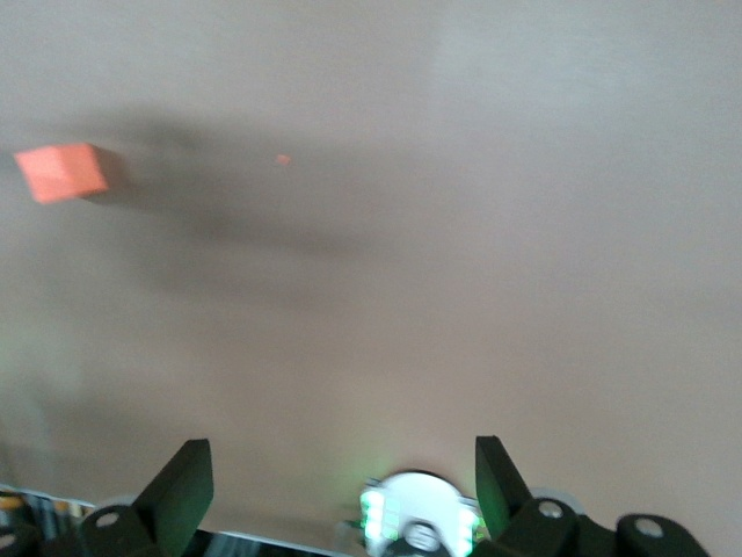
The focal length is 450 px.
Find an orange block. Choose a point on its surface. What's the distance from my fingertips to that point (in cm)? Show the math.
Where the fingertips would meet: pixel (344, 443), depth ≈ 16.4 cm
Orange block: pixel (60, 173), depth ≈ 58.4 cm
Forward = object depth - fingertip depth = 58.4 - 16.4 = 42.0 cm
Right of the fingertips ≈ -40.1 cm
Down from the fingertips ≈ -20.0 cm
Total distance = sqrt(forward^2 + right^2 + down^2) = sqrt(42.0^2 + (-40.1)^2 + (-20.0)^2) = 61.4 cm
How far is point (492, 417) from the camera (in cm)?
70.3
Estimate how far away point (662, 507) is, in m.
0.72
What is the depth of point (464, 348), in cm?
66.3
